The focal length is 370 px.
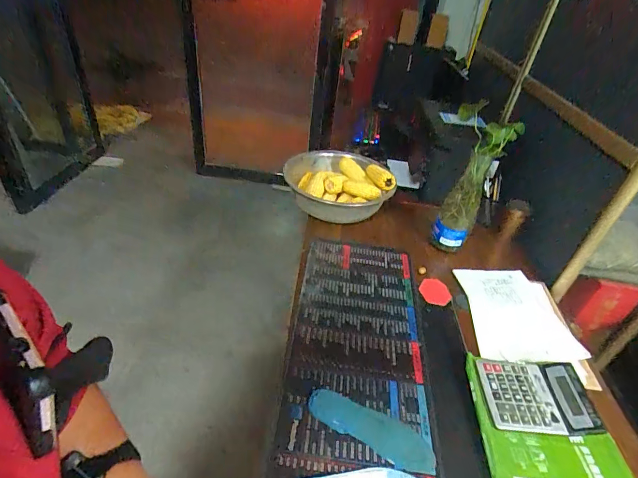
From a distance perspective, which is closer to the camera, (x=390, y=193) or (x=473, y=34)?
(x=390, y=193)

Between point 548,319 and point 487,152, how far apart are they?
442 mm

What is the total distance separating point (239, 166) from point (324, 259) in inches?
62.82

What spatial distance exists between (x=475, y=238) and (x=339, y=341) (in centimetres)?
65.7

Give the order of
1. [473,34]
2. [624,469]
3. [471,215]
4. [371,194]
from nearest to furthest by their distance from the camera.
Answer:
1. [624,469]
2. [471,215]
3. [371,194]
4. [473,34]

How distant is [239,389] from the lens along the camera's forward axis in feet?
4.839

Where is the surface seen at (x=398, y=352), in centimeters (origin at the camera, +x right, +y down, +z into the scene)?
(17.1, 24.3, 79.4)

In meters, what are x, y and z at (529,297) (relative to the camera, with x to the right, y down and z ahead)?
(0.545, 0.152, 0.967)

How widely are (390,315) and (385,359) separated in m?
0.122

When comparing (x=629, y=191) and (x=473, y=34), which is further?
(x=473, y=34)

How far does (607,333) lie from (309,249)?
89.6 centimetres

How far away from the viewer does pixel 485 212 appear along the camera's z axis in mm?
1222

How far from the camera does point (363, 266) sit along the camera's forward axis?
100.0cm

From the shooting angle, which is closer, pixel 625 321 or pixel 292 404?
pixel 292 404

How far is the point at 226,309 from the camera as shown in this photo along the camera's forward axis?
6.519ft

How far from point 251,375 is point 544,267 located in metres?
1.130

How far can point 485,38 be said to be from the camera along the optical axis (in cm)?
188.3

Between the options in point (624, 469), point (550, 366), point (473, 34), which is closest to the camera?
point (624, 469)

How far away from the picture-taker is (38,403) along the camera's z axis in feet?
0.568

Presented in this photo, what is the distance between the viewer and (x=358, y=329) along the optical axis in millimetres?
832

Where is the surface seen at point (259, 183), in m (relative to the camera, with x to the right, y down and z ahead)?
(-0.366, -0.342, 2.305)

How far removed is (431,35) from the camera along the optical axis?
5.754 ft

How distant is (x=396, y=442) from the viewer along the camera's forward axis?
0.644 meters
